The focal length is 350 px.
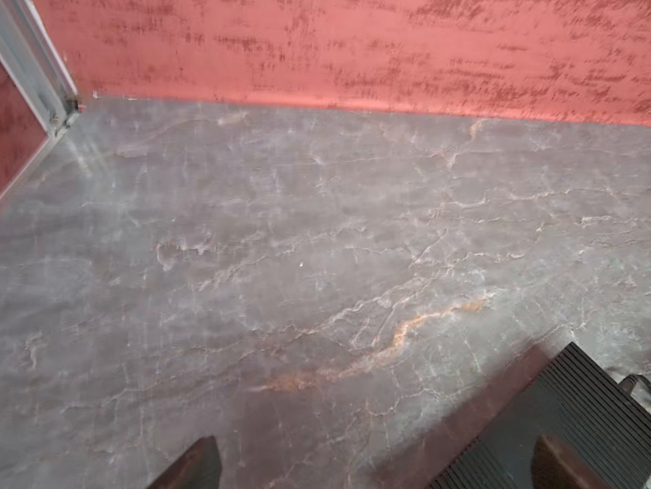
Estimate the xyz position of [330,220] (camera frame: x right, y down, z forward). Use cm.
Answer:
(0.7, -1.9, 30.5)

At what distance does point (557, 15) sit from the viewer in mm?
354

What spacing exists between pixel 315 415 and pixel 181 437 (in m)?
0.072

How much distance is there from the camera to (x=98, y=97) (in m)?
0.420

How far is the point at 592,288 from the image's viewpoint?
10.03 inches

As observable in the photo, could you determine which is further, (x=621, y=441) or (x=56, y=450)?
(x=56, y=450)

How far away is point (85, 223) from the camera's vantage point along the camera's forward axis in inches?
12.02

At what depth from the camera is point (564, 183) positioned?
33.6 centimetres

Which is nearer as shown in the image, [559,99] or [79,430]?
[79,430]

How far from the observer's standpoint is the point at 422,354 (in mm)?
227

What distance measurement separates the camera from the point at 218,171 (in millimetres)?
346

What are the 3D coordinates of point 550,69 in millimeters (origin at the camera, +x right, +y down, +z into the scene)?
(272, -197, 395)

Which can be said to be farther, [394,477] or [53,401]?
[53,401]

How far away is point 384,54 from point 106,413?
0.391 m

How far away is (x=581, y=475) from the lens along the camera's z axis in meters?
0.067

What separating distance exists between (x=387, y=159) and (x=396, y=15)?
14.4 cm

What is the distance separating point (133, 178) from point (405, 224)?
0.795 feet

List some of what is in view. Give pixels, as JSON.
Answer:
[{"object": "switch", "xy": [555, 431]}]
